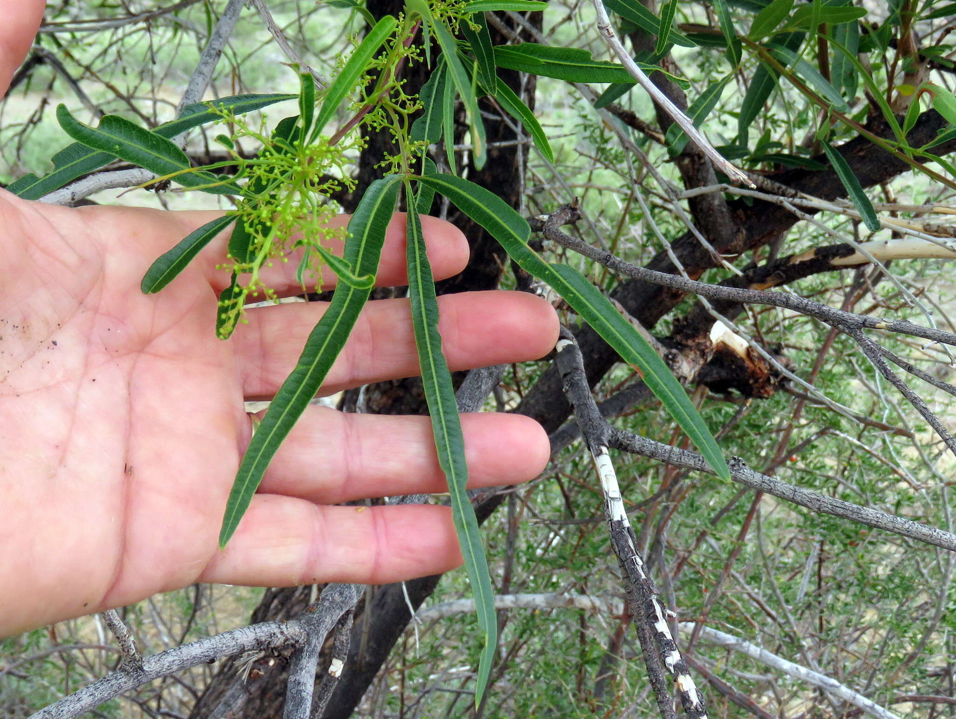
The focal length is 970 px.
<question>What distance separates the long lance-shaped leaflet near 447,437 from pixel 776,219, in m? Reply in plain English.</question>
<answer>Measured in 3D, the distance from the long lance-shaped leaflet near 447,437 to pixel 776,219 is 0.150 m.</answer>
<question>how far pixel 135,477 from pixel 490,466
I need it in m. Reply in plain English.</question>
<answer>Pixel 135,477 and pixel 490,466 sit about 0.098 m from each other.</answer>
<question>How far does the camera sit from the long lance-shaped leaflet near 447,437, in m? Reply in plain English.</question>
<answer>The distance between the camera and the long lance-shaped leaflet near 447,437 comes out to 0.237 m.</answer>
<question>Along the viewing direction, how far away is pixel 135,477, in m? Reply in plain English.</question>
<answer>The image puts pixel 135,477 at a depth of 0.261 m.</answer>
